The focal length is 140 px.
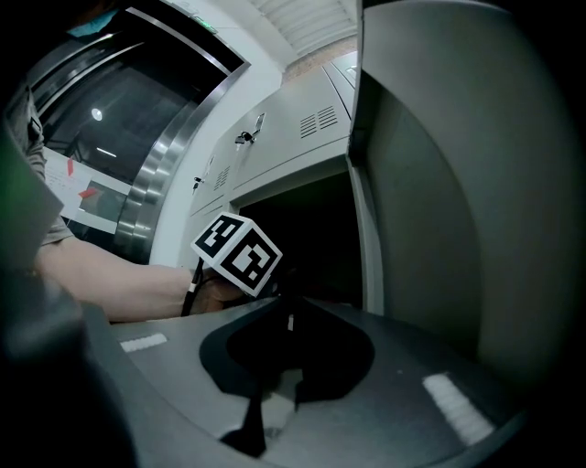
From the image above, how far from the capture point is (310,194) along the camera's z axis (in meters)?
0.241

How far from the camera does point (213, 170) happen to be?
42.8 centimetres

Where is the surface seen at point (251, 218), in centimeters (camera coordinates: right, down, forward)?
(-9.7, -2.5, 32.1)

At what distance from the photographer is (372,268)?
0.109 metres

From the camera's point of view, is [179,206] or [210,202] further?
[179,206]

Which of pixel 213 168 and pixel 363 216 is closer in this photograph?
pixel 363 216

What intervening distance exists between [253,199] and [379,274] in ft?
0.795

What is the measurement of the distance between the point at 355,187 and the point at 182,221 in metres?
0.602

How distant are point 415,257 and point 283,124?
329mm

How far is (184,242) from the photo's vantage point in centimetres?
41.0

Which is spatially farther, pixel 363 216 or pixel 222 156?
pixel 222 156

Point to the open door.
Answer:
(440, 201)

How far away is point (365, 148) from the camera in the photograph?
0.129 m

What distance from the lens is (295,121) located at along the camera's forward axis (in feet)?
0.791

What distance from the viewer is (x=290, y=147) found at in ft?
0.726

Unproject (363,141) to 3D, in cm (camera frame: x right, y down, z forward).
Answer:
(7.5, -9.4, 12.3)

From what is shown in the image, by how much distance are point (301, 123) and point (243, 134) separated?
15.4cm

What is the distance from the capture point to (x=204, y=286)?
0.146 meters
